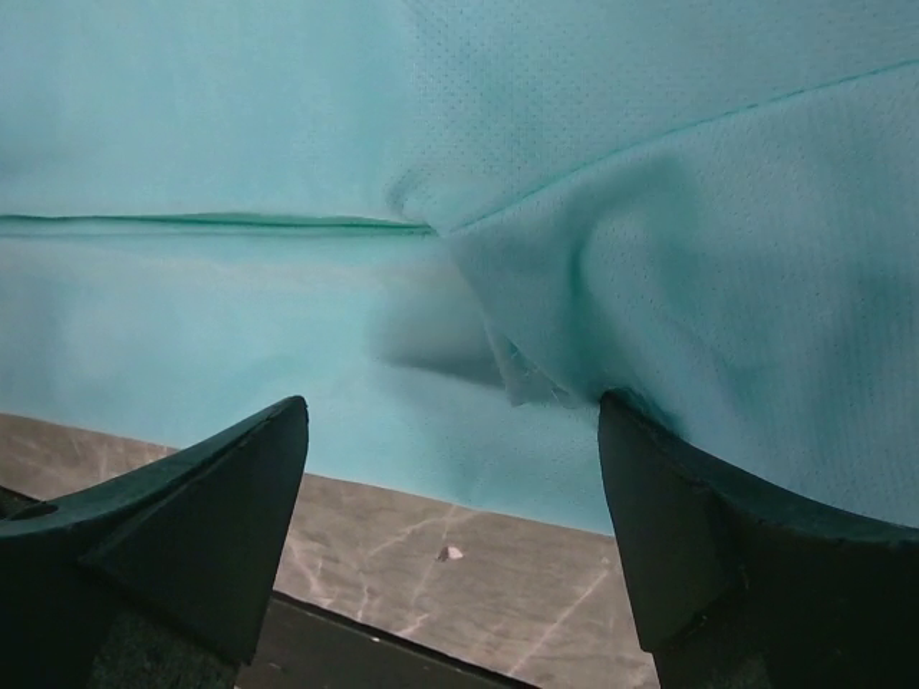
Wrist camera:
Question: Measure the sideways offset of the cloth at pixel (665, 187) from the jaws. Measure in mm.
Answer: right: 45 mm

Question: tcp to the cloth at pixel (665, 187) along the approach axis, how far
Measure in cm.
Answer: roughly 1.6 cm

